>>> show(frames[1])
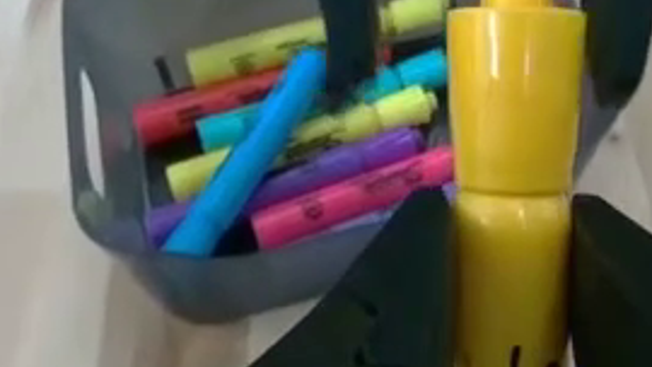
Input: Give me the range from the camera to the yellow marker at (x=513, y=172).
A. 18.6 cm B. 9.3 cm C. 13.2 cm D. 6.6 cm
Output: B
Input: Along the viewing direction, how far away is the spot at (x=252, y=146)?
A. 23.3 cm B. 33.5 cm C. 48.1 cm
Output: B
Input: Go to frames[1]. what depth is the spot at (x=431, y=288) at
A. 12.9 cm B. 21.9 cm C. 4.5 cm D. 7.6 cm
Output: D
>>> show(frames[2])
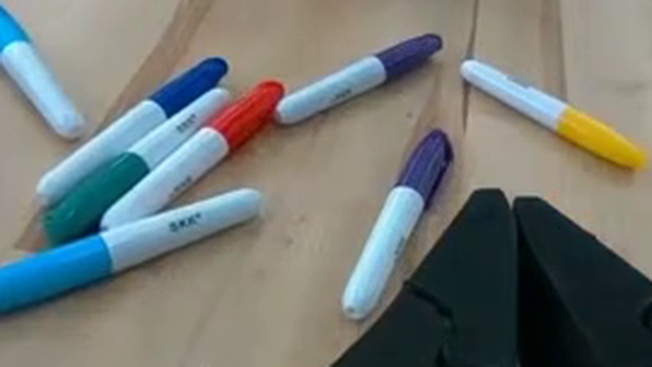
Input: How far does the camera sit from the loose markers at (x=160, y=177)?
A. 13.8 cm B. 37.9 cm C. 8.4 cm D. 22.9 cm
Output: D
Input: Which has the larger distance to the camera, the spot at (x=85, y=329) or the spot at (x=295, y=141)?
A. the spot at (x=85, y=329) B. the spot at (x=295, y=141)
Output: B
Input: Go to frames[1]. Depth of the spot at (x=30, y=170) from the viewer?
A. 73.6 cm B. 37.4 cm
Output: B
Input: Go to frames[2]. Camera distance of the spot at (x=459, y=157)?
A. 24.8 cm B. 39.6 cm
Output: A
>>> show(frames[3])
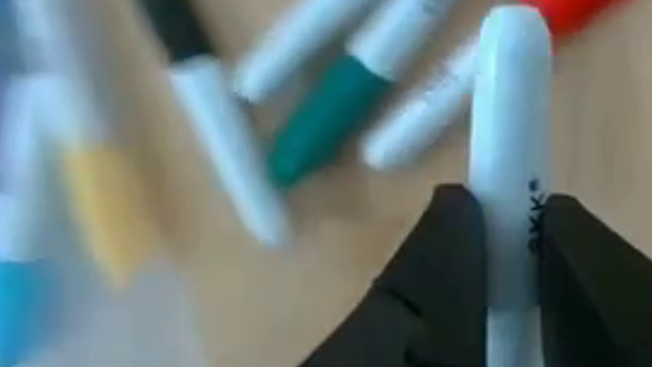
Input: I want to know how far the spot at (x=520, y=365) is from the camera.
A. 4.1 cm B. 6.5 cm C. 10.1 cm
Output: C
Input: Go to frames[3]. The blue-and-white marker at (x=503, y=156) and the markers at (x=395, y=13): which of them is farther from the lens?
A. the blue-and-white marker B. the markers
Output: B
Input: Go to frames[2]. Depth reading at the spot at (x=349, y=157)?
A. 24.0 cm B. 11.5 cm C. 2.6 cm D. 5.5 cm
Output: A
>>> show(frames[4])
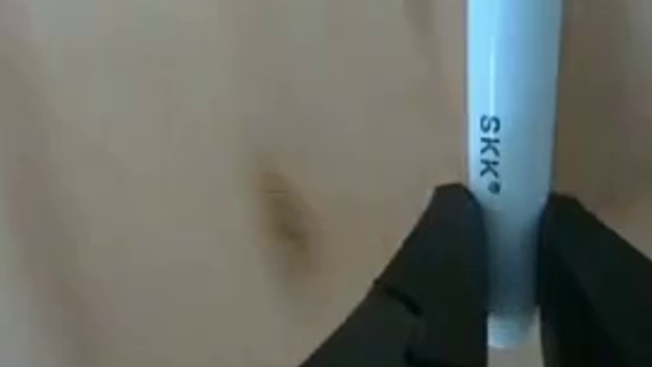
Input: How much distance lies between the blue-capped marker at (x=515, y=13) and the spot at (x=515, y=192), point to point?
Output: 2.2 cm.
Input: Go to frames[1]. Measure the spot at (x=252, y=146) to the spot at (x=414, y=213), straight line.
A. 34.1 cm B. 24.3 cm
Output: B
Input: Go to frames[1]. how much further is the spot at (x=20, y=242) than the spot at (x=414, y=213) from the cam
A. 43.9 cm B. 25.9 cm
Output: B
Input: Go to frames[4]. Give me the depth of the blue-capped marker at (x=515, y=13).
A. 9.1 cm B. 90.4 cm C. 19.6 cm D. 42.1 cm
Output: A
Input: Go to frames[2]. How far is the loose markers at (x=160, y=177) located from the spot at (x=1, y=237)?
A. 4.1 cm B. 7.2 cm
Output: A
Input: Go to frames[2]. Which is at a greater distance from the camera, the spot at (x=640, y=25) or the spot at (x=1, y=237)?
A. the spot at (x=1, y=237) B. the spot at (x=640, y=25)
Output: B
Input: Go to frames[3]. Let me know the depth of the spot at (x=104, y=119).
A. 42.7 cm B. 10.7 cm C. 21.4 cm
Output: C
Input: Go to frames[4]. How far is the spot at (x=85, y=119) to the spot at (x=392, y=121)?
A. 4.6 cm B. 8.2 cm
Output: A
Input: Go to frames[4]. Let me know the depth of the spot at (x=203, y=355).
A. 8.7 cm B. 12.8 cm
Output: B
